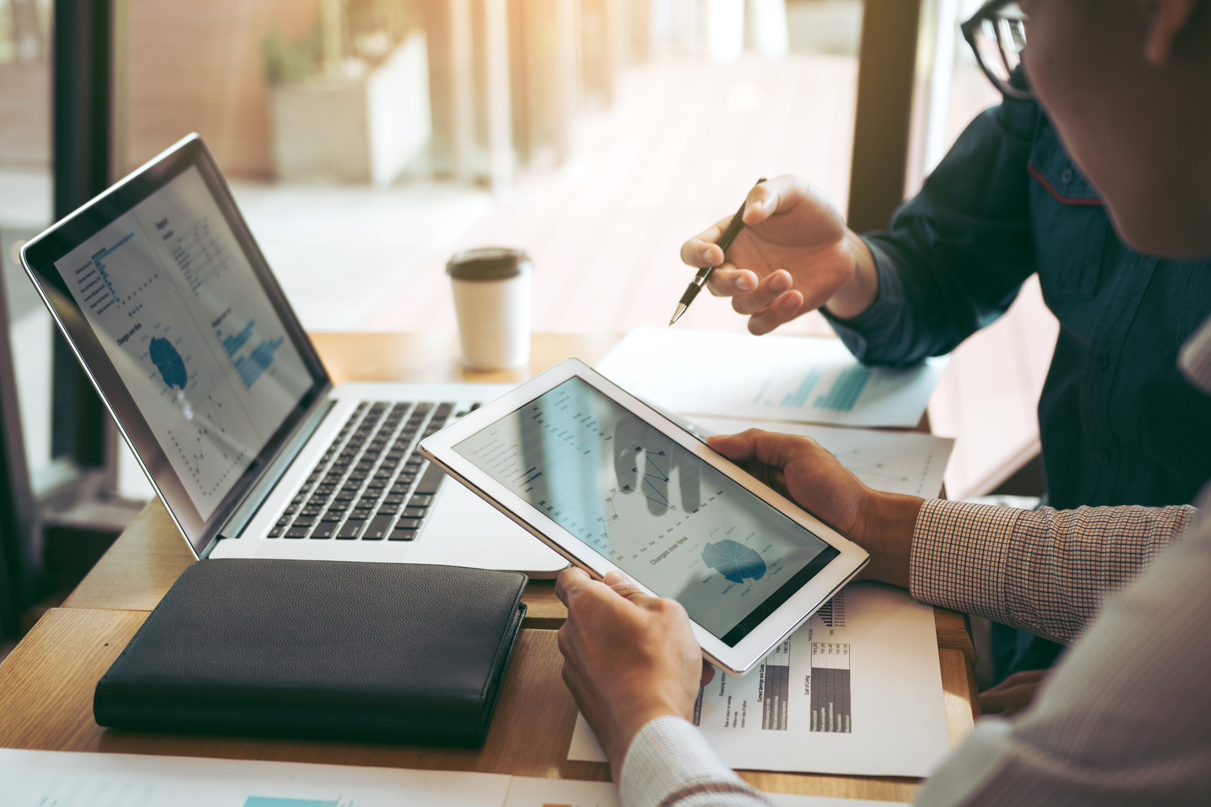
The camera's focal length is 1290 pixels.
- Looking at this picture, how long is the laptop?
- 0.374 m
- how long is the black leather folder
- 0.198 m
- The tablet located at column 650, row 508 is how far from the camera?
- 0.712 m
